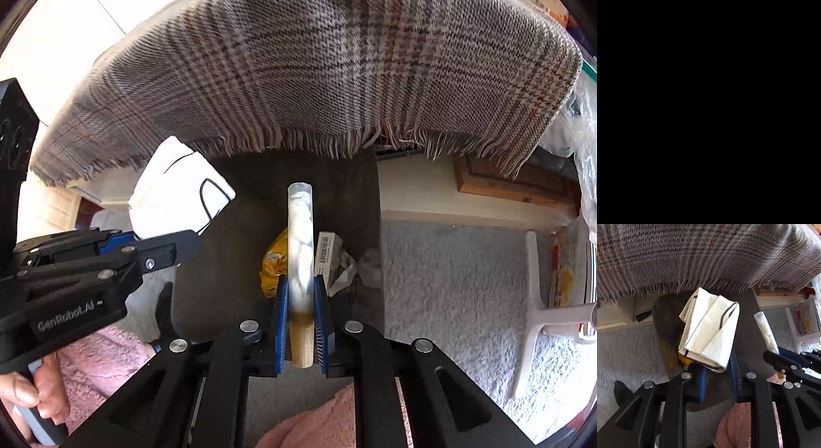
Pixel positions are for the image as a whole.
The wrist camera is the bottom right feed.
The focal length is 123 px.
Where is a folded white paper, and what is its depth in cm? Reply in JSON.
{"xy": [711, 332], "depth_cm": 9.0}
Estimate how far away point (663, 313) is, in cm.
17.4
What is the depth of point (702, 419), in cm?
32.7
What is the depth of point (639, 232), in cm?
6.6
